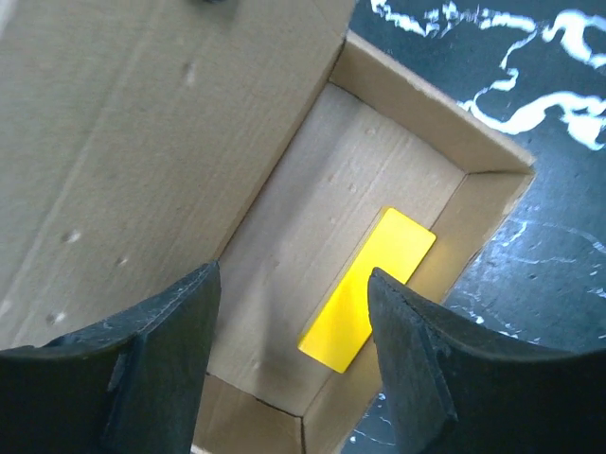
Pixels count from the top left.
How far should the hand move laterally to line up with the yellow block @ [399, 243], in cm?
5 cm right
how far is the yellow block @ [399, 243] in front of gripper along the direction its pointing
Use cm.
Roughly 3 cm
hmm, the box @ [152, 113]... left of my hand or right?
Left
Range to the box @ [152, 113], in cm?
Roughly 10 cm
